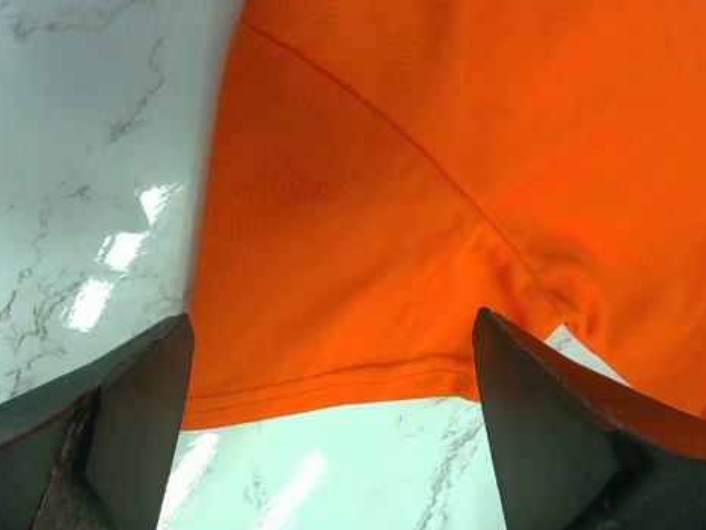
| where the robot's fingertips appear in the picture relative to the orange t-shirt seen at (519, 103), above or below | below |
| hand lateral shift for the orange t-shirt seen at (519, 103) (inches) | right 2.6 |
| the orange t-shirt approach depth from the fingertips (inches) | 3.5 |
